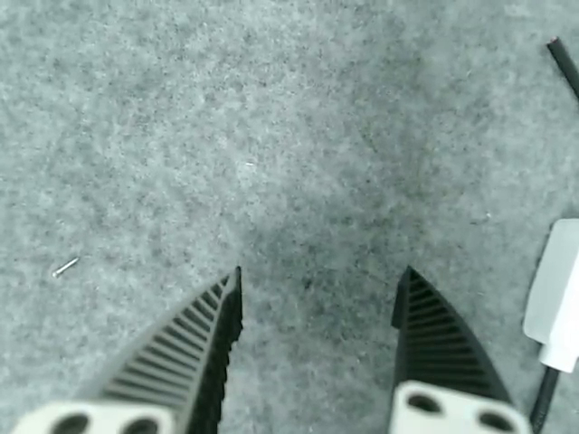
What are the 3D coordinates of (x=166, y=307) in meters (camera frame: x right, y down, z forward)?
(-0.044, 0.033, 0.147)

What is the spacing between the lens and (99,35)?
0.489 feet

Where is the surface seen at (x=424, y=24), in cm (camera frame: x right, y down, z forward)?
(5.4, -7.7, 16.5)

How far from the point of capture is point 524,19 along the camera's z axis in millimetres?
170

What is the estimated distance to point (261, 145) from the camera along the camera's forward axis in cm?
15.4

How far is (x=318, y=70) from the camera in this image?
159 mm

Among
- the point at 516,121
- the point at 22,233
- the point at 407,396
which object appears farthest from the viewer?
the point at 516,121

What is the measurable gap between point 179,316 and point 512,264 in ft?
0.434

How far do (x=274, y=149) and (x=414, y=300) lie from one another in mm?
77

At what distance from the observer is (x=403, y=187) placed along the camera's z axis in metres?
0.160

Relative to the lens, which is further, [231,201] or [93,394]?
[231,201]

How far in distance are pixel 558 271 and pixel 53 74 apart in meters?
0.198

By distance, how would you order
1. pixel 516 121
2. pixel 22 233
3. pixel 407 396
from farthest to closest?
pixel 516 121
pixel 22 233
pixel 407 396

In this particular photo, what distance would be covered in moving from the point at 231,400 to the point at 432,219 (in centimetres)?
10.2

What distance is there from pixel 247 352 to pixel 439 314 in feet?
0.247

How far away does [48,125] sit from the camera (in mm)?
145

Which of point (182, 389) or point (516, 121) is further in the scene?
point (516, 121)

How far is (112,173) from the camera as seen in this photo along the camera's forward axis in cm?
14.7

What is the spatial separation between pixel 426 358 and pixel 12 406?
0.457 feet

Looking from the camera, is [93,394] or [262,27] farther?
[262,27]

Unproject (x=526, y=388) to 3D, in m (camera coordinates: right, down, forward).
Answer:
(0.094, 0.068, 0.162)

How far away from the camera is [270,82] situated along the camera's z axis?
15.6cm

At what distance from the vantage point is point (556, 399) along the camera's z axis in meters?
0.163
